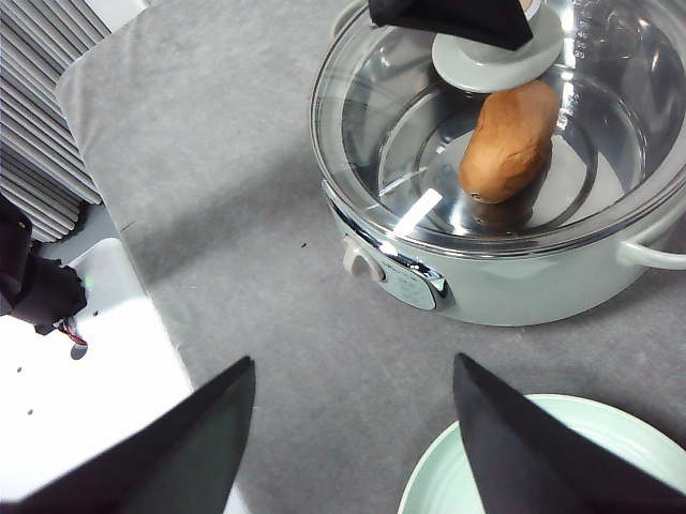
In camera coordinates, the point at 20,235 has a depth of 0.439 meters.
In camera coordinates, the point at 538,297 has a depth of 0.289 meters.
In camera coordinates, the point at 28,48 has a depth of 1.226 meters.
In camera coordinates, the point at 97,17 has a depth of 1.284 meters.
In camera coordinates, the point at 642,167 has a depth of 0.327 meters.
